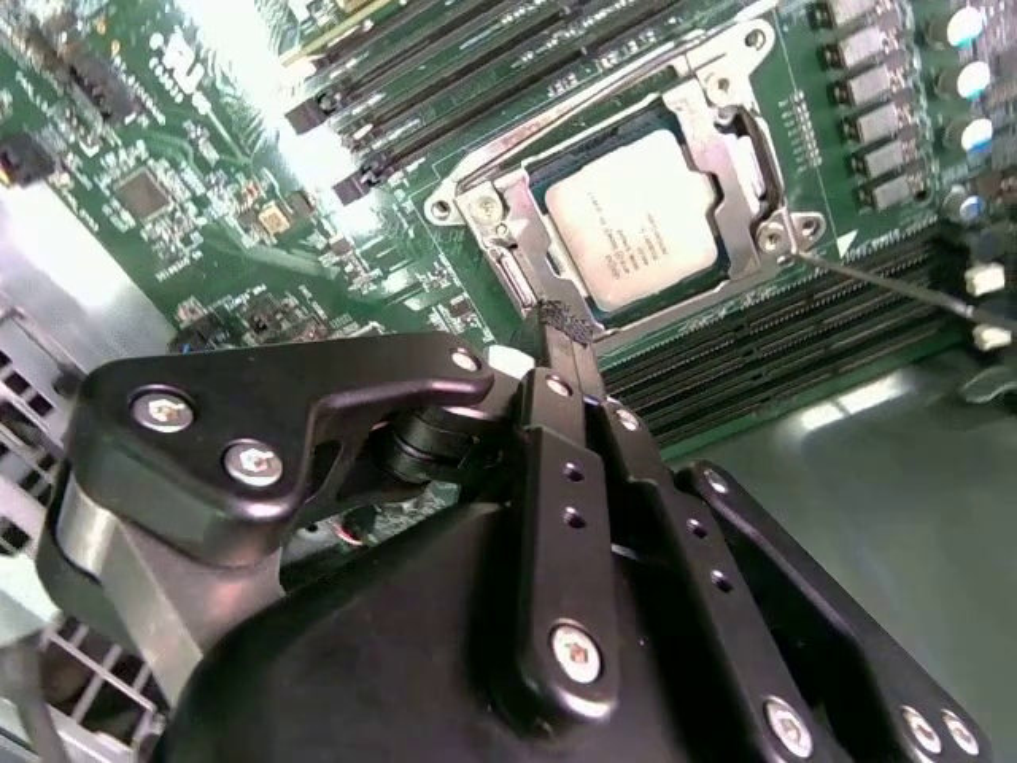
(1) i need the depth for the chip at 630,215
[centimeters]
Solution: 17.6
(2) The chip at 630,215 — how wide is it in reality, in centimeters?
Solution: 4.3
